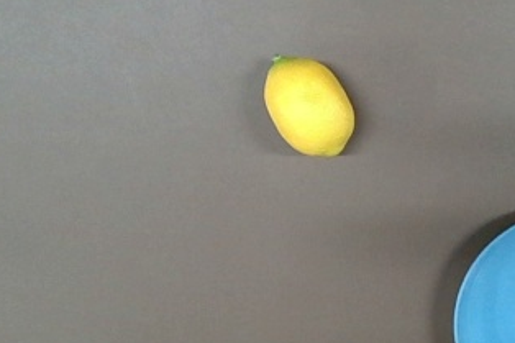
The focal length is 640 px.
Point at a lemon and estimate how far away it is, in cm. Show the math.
Position in the image: (309, 107)
Endpoints: (284, 56), (333, 156)
Size in the image = √((333 - 284)² + (156 - 56)²) = 111 px
Physical size ≈ 8.9 cm
Depth = focal length × physical size / size in the image = 640 × 8.9 / 111 = 51.3 cm
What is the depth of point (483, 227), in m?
0.565
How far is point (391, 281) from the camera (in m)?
0.572
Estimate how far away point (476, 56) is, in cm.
54.3
